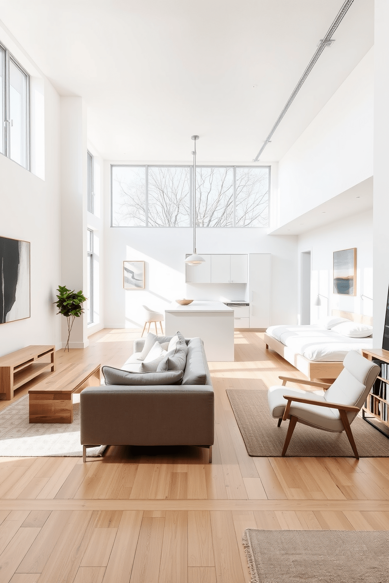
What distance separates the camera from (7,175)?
5.12m

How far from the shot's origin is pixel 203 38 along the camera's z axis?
5098mm

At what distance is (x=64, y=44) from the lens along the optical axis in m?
5.29

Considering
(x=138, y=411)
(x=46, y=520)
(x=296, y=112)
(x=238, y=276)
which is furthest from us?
(x=238, y=276)

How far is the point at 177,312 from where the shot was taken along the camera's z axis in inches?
252

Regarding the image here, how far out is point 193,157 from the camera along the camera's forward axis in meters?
10.1

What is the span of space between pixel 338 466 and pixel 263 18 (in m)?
4.90

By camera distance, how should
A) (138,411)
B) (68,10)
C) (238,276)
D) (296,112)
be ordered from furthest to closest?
(238,276), (296,112), (68,10), (138,411)

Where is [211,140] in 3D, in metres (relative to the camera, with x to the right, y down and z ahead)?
(0.38, -3.39, 8.81)

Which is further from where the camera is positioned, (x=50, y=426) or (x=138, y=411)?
(x=50, y=426)

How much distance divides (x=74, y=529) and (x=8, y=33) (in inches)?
228

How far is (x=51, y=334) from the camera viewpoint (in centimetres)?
688

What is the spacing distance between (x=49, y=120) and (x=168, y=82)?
2.10 metres

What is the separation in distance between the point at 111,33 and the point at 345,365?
15.9ft

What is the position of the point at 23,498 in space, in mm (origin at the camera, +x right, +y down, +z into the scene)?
(-1072, 1303, 2465)

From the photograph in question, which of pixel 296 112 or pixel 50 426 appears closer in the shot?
pixel 50 426

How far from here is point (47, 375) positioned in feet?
18.2

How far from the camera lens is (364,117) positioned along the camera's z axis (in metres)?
5.12

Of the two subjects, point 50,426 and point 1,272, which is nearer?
point 50,426

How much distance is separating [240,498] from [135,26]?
17.2ft

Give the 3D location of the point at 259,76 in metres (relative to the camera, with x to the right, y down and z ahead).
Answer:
(1.00, -3.29, 6.00)

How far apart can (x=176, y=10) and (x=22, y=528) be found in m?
5.20

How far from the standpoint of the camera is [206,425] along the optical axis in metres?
2.89
